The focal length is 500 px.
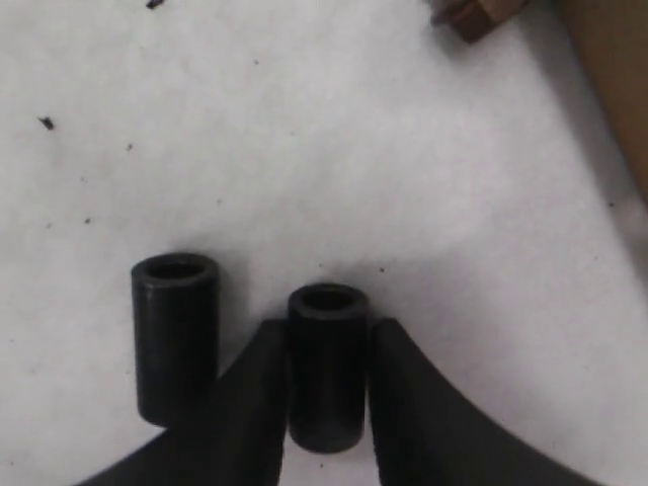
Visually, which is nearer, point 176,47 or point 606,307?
point 176,47

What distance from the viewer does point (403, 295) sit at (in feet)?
0.385

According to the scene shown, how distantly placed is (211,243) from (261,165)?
0.85 inches

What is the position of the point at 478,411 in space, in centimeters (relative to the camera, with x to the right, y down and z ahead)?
(2.4, 3.0, 7.8)

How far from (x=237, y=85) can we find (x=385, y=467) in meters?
0.082

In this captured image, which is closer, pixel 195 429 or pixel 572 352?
pixel 195 429

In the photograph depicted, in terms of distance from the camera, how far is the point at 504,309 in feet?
0.391

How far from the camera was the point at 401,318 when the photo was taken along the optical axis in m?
0.119

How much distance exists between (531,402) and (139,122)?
0.380 ft

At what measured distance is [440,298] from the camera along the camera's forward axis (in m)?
0.118

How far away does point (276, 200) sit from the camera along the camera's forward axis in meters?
0.110

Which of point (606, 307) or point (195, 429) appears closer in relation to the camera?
point (195, 429)

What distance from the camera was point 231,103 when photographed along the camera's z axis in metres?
0.103

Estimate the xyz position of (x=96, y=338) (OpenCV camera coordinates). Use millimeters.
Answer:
(-55, 28, 118)

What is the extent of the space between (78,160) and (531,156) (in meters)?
0.097

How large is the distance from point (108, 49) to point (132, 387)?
79 millimetres

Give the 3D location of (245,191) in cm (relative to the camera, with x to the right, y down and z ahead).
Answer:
(-1.8, -0.7, 10.9)

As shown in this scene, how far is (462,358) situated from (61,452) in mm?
105

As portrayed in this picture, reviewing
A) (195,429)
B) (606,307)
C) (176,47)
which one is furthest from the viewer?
(606,307)

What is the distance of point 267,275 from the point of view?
0.115 m

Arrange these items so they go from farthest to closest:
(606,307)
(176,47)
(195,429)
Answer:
(606,307)
(176,47)
(195,429)

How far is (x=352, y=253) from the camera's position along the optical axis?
0.114 m

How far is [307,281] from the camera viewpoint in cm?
11.6
